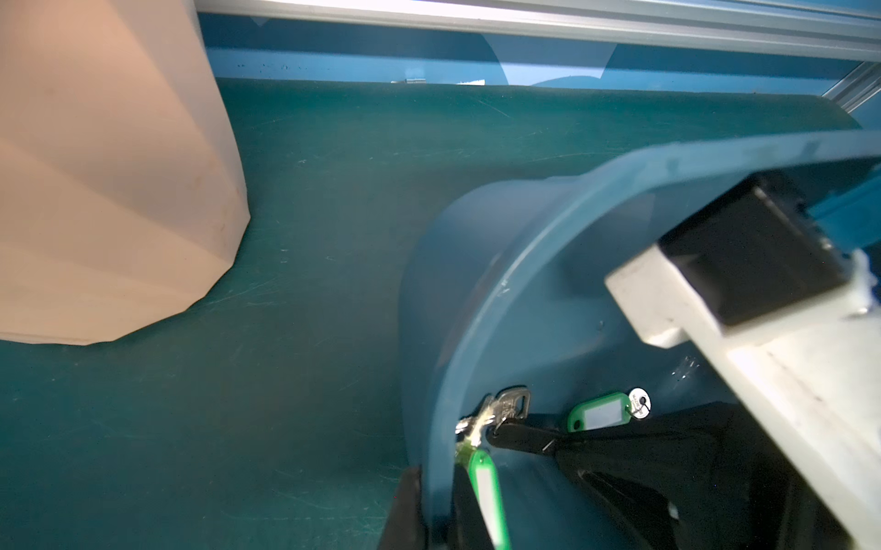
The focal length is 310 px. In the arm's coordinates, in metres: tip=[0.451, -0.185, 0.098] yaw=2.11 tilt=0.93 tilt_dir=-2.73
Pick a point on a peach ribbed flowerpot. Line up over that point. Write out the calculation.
Peach ribbed flowerpot: at (109, 189)
Where the gripper would land: (436, 461)
Error right in the picture ≈ -0.115 m
Error up in the picture ≈ 0.079 m
Picture right, in the arm's axes = (cos(yaw), sin(yaw)) = (cos(2.11), sin(2.11)) = (-0.513, 0.858)
Picture up, in the arm's axes = (-sin(yaw), cos(yaw)) = (-0.858, -0.513)
Move = error right × picture right + error up × picture up = -0.115 × (-0.513, 0.858) + 0.079 × (-0.858, -0.513) = (-0.009, -0.139) m
Target = tip + move = (0.451, -0.185) + (-0.009, -0.139) = (0.442, -0.324) m
Length of the move = √((-0.009)² + (-0.139)²) = 0.139 m
Lined up already (within 0.02 m)? 0.139 ≥ 0.02, so no
